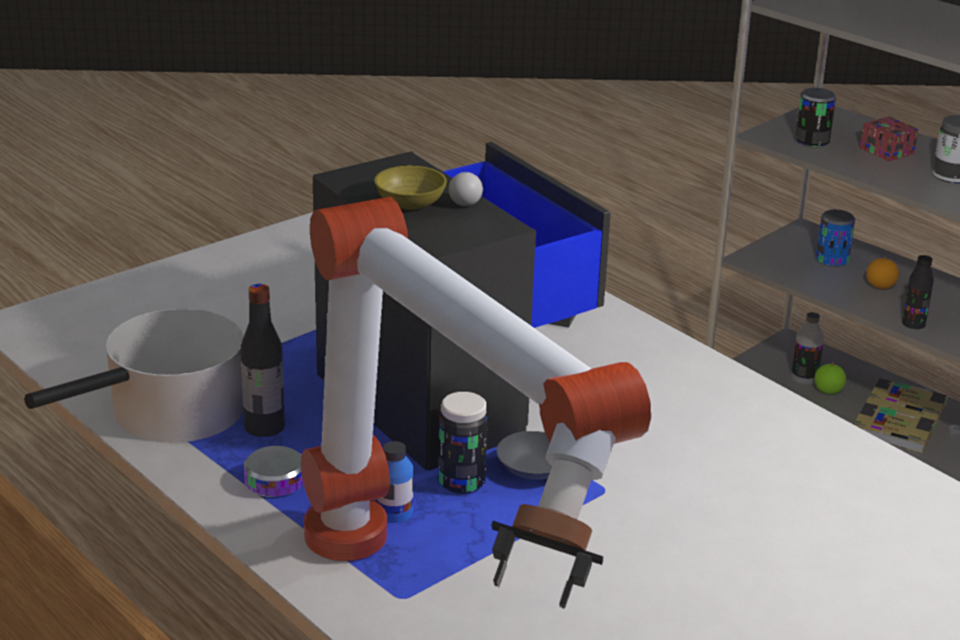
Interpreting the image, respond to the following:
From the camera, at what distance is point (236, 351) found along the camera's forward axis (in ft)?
8.022

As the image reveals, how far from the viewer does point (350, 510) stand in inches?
86.15

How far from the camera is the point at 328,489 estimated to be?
7.037 feet

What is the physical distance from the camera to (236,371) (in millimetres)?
2453

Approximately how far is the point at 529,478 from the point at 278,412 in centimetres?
38.6

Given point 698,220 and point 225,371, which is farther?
point 698,220

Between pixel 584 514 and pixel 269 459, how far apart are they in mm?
446

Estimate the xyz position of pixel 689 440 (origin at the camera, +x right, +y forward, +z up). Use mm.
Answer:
(311, 2482, -179)

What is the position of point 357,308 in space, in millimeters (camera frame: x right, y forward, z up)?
(-146, 1998, 14)

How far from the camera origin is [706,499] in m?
2.350

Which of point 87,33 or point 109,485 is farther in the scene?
point 87,33

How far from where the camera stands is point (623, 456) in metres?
2.440

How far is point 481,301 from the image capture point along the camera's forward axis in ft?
6.125

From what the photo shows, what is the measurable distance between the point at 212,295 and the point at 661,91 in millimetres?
2923

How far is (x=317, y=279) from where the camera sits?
2.529m

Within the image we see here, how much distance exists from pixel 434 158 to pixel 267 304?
2.612 m

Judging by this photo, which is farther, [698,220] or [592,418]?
[698,220]

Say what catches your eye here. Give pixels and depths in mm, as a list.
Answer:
- bottle [262, 368]: 2401 mm
